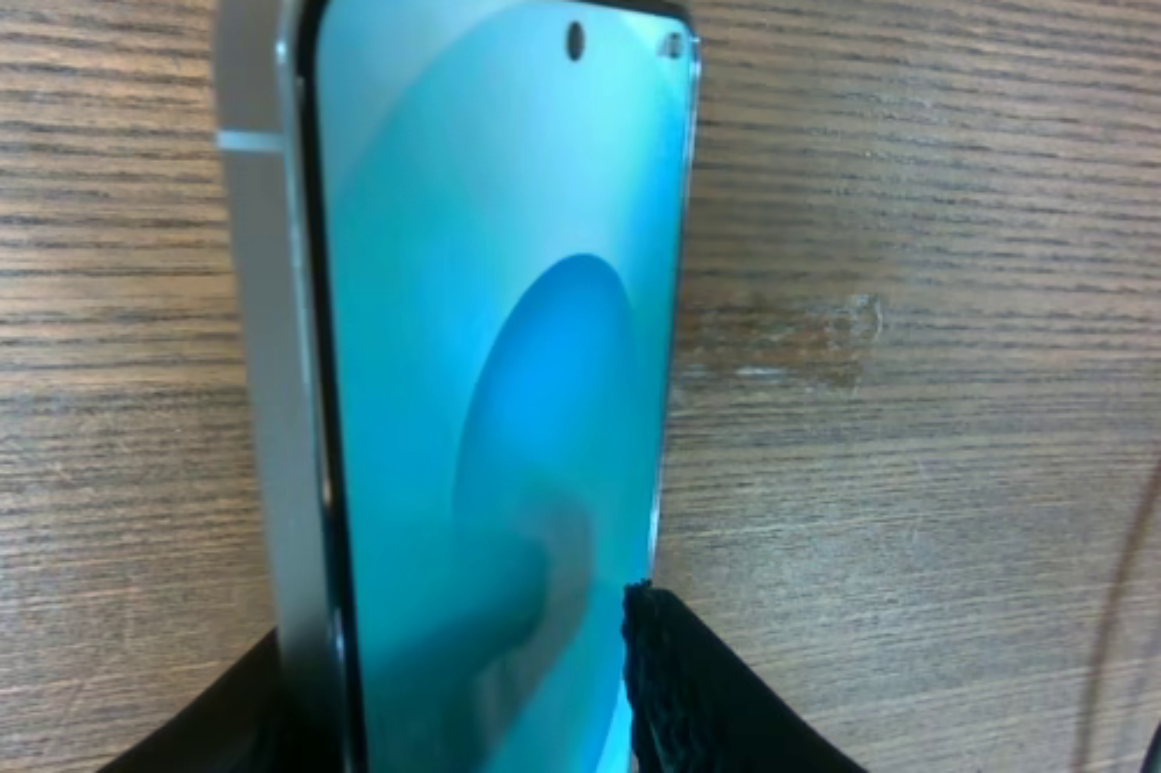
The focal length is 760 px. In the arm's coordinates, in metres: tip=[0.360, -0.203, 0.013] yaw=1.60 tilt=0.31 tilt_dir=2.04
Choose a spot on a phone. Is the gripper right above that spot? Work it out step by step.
Phone: pixel (456, 114)
Spot straight below the gripper: (458, 523)
Offset right in the picture ≈ -0.006 m
Offset up in the picture ≈ 0.062 m
Picture right, in the arm's axes = (cos(yaw), sin(yaw)) = (cos(1.60), sin(1.60)) = (-0.029, 1.000)
Picture up, in the arm's axes = (-sin(yaw), cos(yaw)) = (-1.000, -0.029)
Move = offset right * picture right + offset up * picture up = -0.006 * (-0.029, 1.000) + 0.062 * (-1.000, -0.029) = (-0.062, -0.008) m
New position = tip + move = (0.360, -0.203) + (-0.062, -0.008) = (0.298, -0.211) m
Length of the move = sqrt((-0.062)^2 + (-0.008)^2) = 0.063 m
Lined up (within 0.02 m)? 0.063 >= 0.02, so no
